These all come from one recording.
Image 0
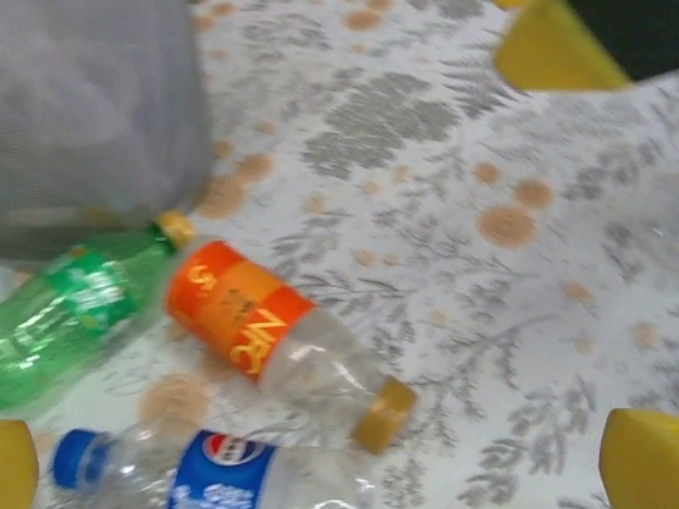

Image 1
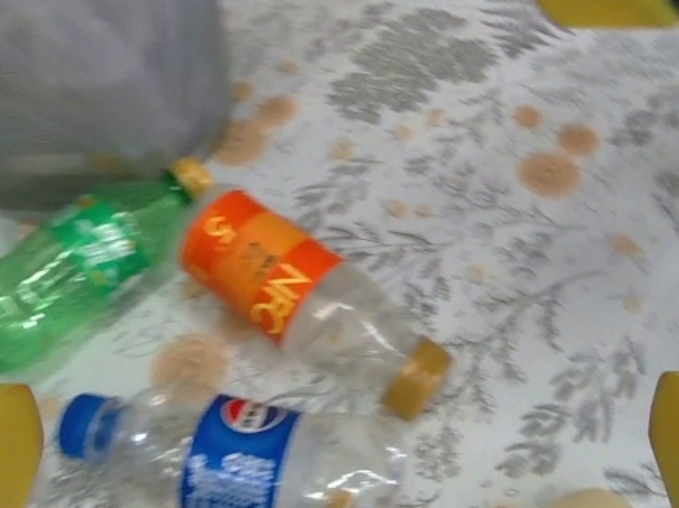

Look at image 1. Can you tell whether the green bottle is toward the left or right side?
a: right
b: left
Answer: b
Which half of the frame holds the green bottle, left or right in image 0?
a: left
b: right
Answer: a
